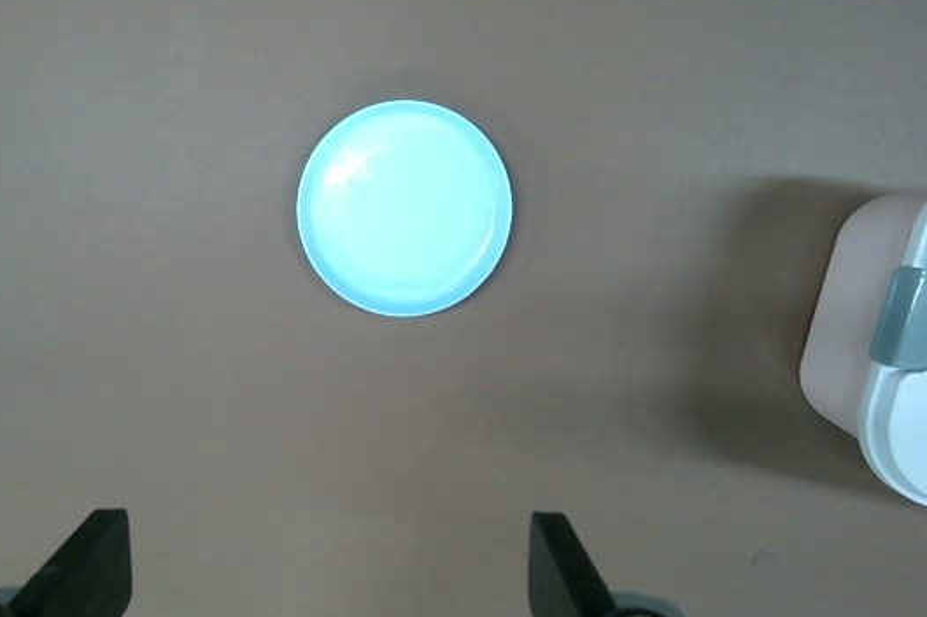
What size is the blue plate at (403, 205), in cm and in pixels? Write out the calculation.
Actual span ≈ 18.6 cm
Edge pixels: (404, 100), (404, 316)
Span in pixels = 316 − 100 = 216 px
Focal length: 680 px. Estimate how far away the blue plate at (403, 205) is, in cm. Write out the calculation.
Distance from the camera = focal length × actual span / span in pixels = 680 × 18.6 / 216 = 58.6 cm
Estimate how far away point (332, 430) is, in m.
0.633
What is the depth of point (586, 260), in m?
0.596
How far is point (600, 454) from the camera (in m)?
0.614
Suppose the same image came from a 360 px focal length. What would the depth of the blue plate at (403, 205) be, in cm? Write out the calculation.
Distance from the camera = focal length × actual span / span in pixels = 360 × 18.6 / 216 = 31.0 cm
